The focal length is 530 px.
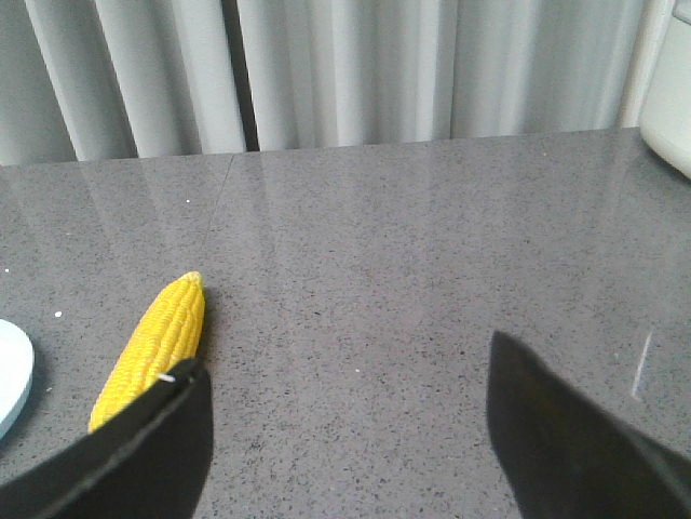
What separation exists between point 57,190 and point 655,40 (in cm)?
79.0

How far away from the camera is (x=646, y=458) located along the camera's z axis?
72 mm

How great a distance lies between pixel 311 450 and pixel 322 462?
0.038 feet

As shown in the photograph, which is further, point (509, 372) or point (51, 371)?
point (51, 371)

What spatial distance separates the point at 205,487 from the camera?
0.33 meters

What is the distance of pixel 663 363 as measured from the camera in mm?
395

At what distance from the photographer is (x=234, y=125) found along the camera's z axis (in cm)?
74.2

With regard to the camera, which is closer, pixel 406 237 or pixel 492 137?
pixel 406 237

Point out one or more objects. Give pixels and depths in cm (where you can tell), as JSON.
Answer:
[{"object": "plate", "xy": [12, 378]}, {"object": "corn", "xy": [152, 348], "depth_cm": 36.5}]

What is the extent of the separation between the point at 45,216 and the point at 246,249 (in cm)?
26.1

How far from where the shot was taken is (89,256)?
1.810 ft

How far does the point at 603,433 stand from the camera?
0.08 m

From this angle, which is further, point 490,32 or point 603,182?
point 490,32

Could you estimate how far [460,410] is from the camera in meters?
0.37

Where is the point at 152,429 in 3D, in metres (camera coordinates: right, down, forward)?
(-0.030, 0.029, 0.085)

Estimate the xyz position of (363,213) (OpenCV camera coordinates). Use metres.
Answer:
(0.024, -0.038, 0.598)

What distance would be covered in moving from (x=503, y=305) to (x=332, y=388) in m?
0.17

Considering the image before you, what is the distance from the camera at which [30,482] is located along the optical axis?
0.07 metres
